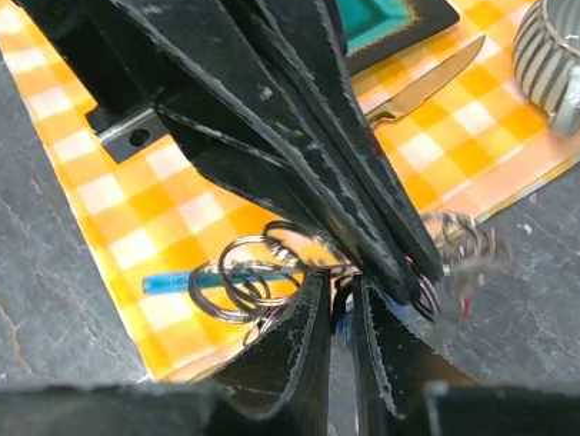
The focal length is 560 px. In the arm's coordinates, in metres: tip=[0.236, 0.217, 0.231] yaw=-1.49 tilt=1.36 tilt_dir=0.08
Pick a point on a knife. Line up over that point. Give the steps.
Knife: pixel (390, 110)
Going straight down, the gripper lands at: (341, 286)
Error right in the image ≈ 0.038 m
Error up in the image ≈ 0.217 m
Image right, in the arm's axes = (cos(yaw), sin(yaw)) = (cos(-1.49), sin(-1.49)) = (0.081, -0.997)
Image up, in the arm's axes = (-sin(yaw), cos(yaw)) = (0.997, 0.081)
Move = error right · image right + error up · image up = 0.038 · (0.081, -0.997) + 0.217 · (0.997, 0.081) = (0.219, -0.020) m
New position = tip + move = (0.236, 0.217) + (0.219, -0.020) = (0.455, 0.197) m
Distance to move = √(0.219² + (-0.020)²) = 0.220 m
Lined up before the move (within 0.02 m)? 0.220 ≥ 0.02, so no
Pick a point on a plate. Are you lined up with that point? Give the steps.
Plate: pixel (390, 7)
Going straight down, the gripper lands at: (341, 286)
Error right in the image ≈ 0.041 m
Error up in the image ≈ 0.313 m
Image right, in the arm's axes = (cos(yaw), sin(yaw)) = (cos(-1.49), sin(-1.49)) = (0.081, -0.997)
Image up, in the arm's axes = (-sin(yaw), cos(yaw)) = (0.997, 0.081)
Move = error right · image right + error up · image up = 0.041 · (0.081, -0.997) + 0.313 · (0.997, 0.081) = (0.315, -0.016) m
New position = tip + move = (0.236, 0.217) + (0.315, -0.016) = (0.551, 0.201) m
Distance to move = √(0.315² + (-0.016)²) = 0.315 m
Lined up (within 0.02 m)? 0.315 ≥ 0.02, so no
